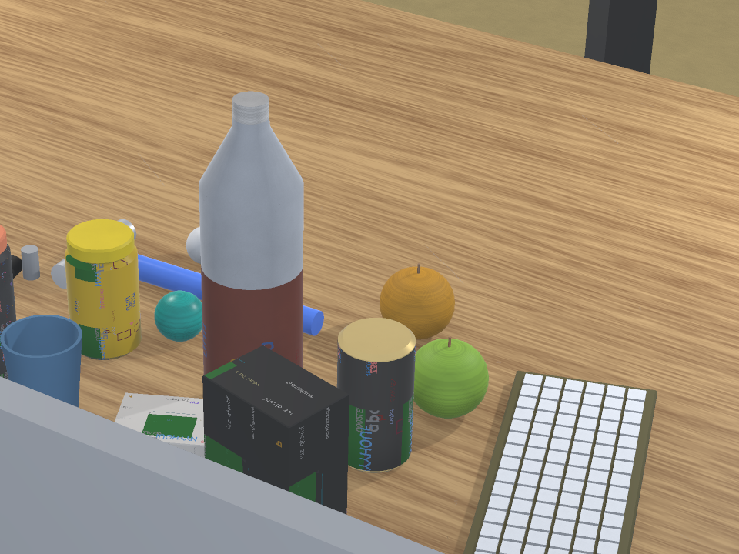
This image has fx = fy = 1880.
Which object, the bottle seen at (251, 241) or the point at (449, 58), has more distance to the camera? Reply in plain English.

That would be the point at (449, 58).

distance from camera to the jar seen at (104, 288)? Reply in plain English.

Approximately 1.72 meters.

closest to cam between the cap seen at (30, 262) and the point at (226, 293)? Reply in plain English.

The point at (226, 293).

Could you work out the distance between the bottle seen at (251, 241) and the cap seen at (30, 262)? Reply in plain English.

Best guess: 0.40 meters.

